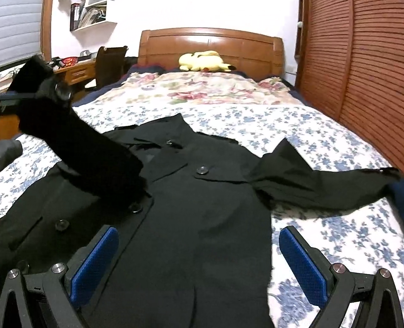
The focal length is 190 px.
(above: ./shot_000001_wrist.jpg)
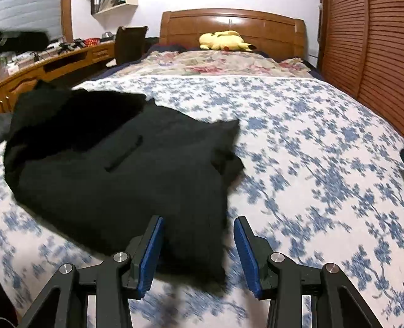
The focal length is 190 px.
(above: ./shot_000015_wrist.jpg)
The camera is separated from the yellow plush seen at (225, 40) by 1.49 metres.
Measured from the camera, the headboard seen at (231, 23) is 1.51 metres away.
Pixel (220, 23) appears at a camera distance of 1.53 metres.
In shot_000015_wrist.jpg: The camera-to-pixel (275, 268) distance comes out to 0.07 metres.
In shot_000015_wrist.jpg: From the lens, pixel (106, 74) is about 1.08 metres away.
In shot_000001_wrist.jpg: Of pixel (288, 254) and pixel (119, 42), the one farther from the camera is pixel (119, 42).
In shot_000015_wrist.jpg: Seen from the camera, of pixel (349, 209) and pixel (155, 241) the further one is pixel (349, 209).
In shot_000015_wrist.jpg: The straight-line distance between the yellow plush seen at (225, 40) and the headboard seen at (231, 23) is 0.25 metres.
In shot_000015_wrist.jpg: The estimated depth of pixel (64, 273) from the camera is 0.06 metres.
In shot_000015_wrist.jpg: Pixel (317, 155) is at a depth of 0.32 metres.
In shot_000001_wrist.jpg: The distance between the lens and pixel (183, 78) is 1.53 metres.
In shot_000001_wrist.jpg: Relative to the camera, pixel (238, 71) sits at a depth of 1.65 metres.
